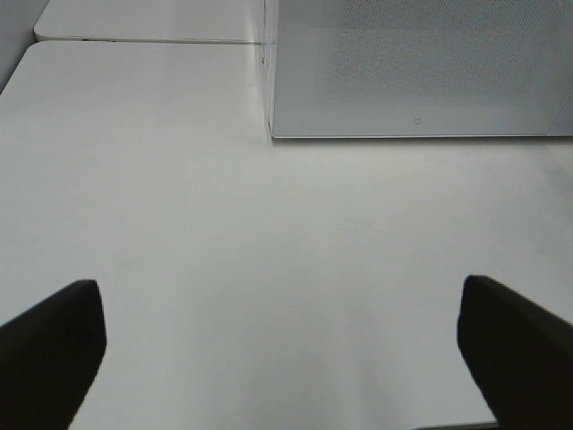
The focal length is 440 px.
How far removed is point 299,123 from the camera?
0.512 m

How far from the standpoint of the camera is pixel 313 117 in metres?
0.507

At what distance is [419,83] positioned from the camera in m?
0.486

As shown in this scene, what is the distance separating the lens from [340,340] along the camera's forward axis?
378 millimetres

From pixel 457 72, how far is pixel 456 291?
232 mm

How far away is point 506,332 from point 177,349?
0.316 m

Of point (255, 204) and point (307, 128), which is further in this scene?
point (307, 128)

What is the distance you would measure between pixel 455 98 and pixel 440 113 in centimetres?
2.3

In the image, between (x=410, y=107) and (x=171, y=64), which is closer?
(x=410, y=107)

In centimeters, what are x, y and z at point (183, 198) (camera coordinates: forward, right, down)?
(47.9, -11.0, 0.3)

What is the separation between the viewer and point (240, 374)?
1.167ft

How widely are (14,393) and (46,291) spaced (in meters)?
0.358

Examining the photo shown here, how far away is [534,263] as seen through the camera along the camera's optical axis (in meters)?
0.439

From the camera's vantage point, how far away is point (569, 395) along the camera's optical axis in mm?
80

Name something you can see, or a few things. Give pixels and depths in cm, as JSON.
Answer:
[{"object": "microwave", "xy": [412, 72], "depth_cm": 47.5}]

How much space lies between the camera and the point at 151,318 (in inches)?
15.13

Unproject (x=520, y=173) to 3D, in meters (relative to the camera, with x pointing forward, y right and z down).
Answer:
(0.525, 0.277, -0.026)

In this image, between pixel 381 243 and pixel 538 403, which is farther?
pixel 381 243
